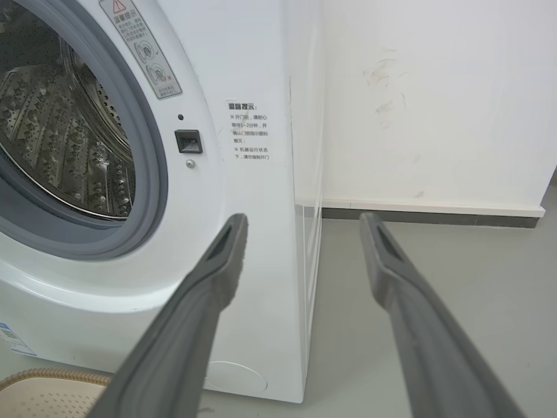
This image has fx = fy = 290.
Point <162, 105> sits 25.5cm from the camera.
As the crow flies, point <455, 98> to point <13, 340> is 110.9cm.
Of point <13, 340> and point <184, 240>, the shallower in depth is point <184, 240>.
